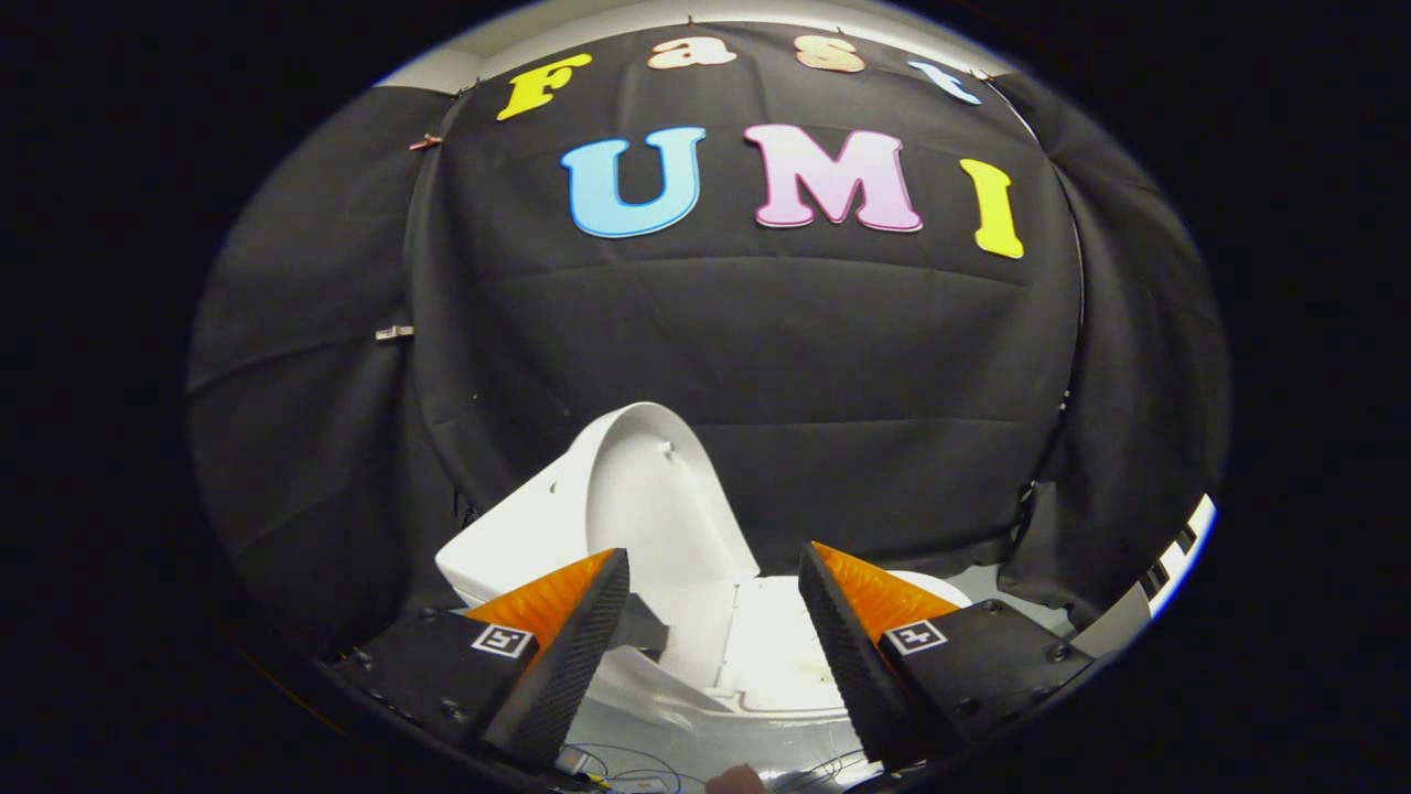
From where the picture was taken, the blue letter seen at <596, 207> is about 61 centimeters away.
